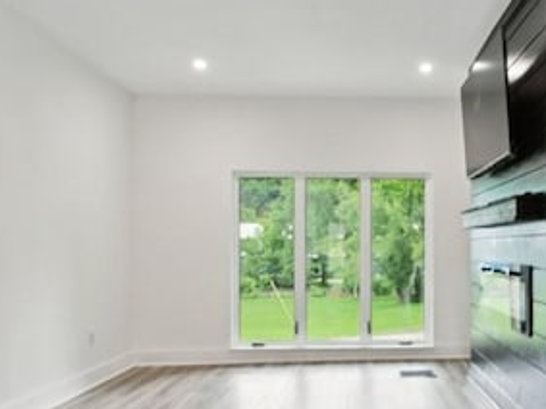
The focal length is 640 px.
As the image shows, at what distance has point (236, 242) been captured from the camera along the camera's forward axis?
6692mm

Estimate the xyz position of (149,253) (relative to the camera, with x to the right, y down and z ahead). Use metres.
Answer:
(-1.23, 0.49, 6.64)

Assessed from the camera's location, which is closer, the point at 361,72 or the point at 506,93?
the point at 506,93

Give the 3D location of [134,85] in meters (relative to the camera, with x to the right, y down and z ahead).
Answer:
(-1.32, -1.16, 6.29)

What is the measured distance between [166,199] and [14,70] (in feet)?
8.30

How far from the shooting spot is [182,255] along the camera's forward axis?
6620 millimetres

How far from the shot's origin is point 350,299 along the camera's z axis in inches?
261

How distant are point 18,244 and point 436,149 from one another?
4.06 metres

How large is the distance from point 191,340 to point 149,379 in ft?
2.66

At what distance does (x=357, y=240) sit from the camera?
21.8 ft

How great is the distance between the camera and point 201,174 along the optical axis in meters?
6.63

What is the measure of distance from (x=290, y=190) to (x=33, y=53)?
2963 mm

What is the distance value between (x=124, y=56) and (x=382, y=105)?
2.68 m

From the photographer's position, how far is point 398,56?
200 inches

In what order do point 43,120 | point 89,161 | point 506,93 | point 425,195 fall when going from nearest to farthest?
point 506,93 → point 43,120 → point 89,161 → point 425,195

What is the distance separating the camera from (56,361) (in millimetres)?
4930

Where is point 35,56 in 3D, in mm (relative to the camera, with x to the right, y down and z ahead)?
(-1651, -1043, 4621)

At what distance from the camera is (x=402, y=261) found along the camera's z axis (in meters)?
6.64

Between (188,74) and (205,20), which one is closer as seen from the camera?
(205,20)

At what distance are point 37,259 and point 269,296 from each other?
269 centimetres

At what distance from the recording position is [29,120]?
14.9 feet

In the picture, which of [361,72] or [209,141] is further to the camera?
[209,141]

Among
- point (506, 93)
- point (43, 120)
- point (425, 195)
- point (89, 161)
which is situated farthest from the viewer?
point (425, 195)
